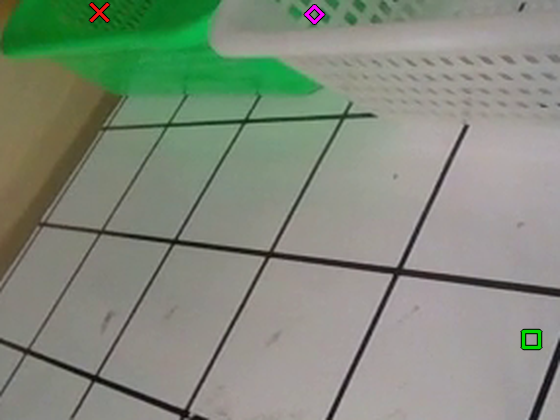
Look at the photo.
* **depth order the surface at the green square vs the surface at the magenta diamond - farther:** the surface at the magenta diamond
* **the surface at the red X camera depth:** 74.9 cm
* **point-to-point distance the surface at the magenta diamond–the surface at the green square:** 22.0 cm
